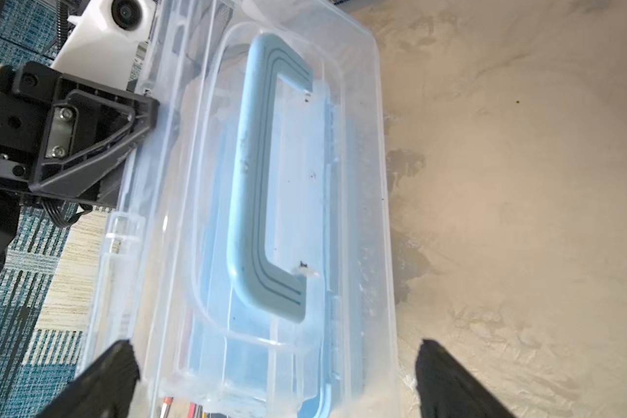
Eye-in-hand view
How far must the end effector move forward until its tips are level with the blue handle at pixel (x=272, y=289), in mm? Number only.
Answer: 44
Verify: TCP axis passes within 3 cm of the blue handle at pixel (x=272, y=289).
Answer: Yes.
